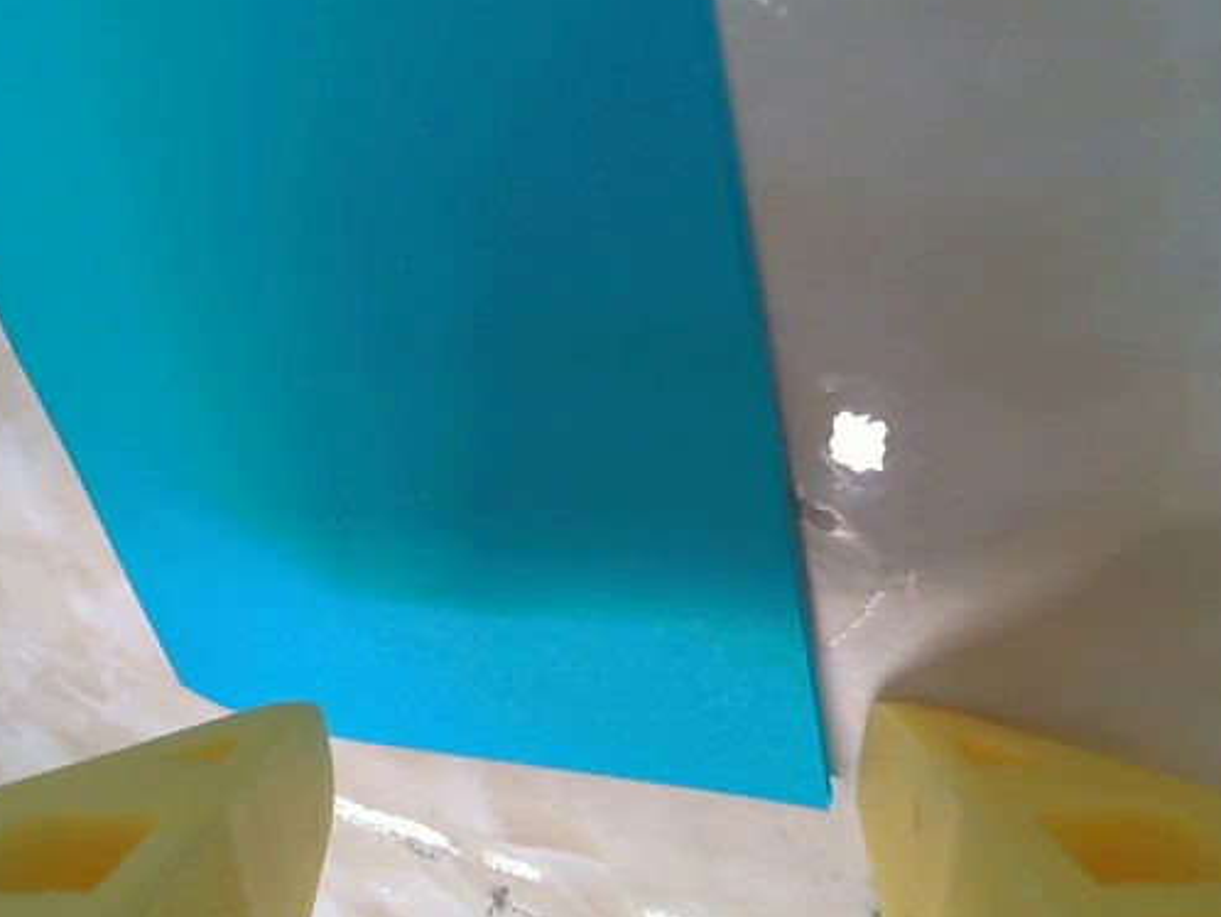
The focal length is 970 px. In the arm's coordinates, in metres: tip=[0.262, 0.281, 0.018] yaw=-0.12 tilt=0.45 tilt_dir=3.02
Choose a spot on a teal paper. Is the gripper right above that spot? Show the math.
Teal paper: at (315, 104)
Going straight down, the gripper lands at: (635, 686)
Offset right in the image ~ -0.031 m
Offset up in the image ~ 0.057 m
Image right, in the arm's axes = (cos(yaw), sin(yaw)) = (cos(-0.12), sin(-0.12)) = (0.993, -0.120)
Image up, in the arm's axes = (-sin(yaw), cos(yaw)) = (0.120, 0.993)
Move = offset right * image right + offset up * image up = -0.031 * (0.993, -0.120) + 0.057 * (0.120, 0.993) = (-0.024, 0.060) m
Goal = tip + move = (0.262, 0.281) + (-0.024, 0.060) = (0.238, 0.341) m
Distance to move = sqrt((-0.024)**2 + 0.060**2) = 0.065 m
Lined up (within 0.02 m)? 0.065 >= 0.02, so no
